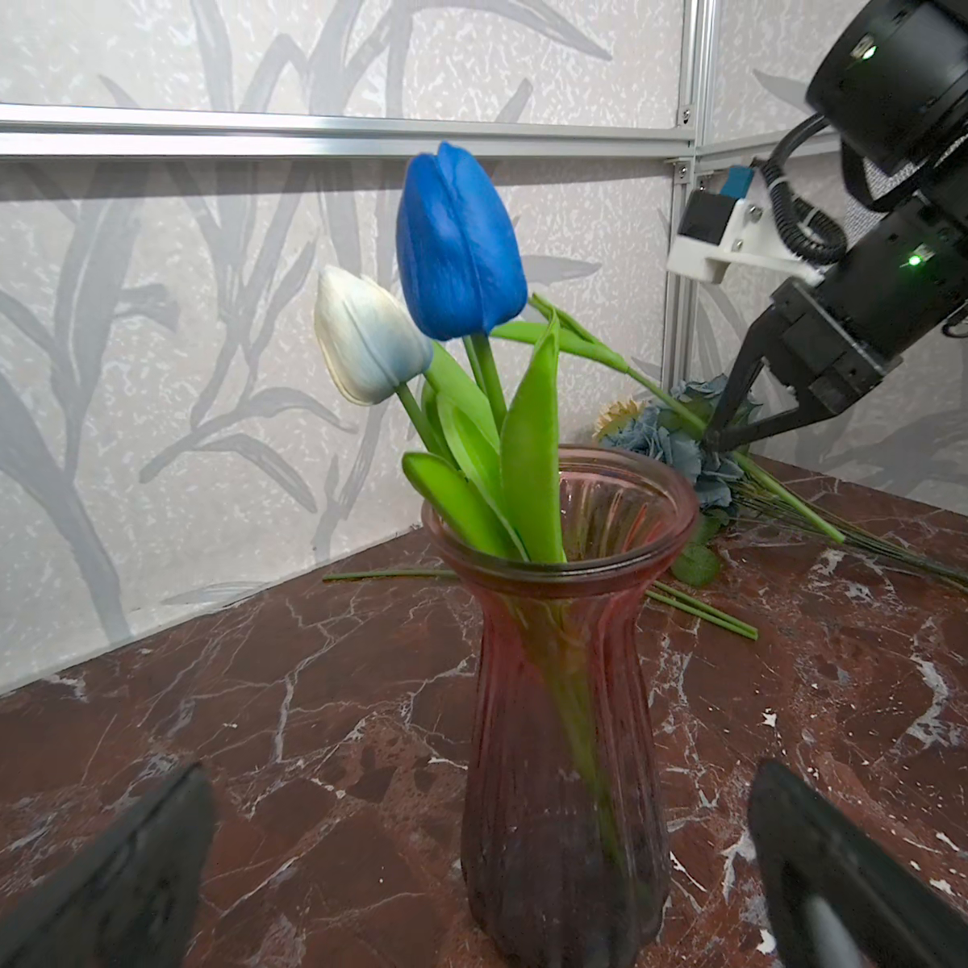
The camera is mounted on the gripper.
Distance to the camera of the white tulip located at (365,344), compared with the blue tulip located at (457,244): farther.
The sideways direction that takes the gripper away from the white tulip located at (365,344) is right.
